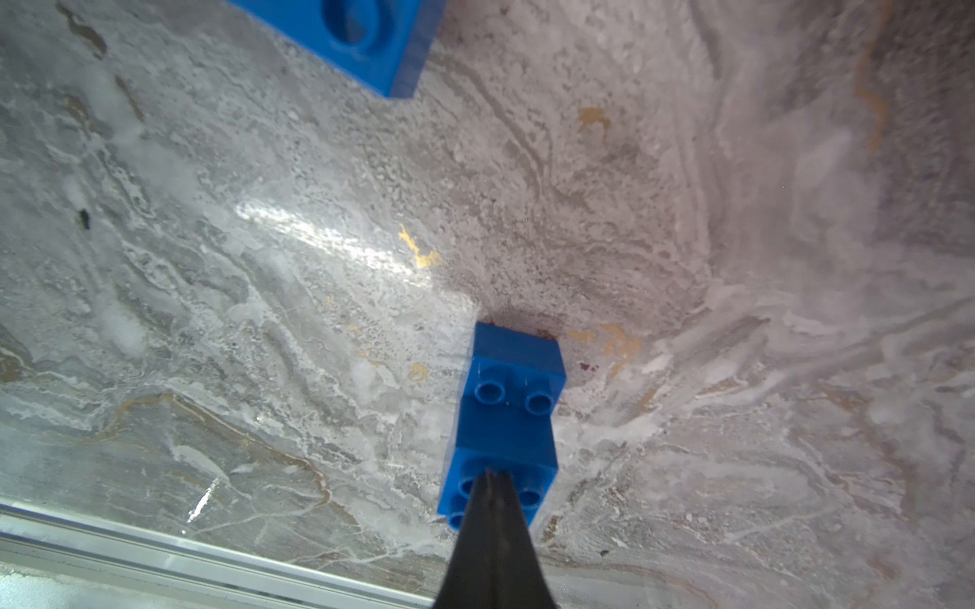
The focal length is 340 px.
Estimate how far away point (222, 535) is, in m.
0.192
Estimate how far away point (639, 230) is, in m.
0.107
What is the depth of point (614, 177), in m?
0.100
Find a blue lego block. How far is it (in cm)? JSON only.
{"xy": [502, 438], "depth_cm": 10.3}
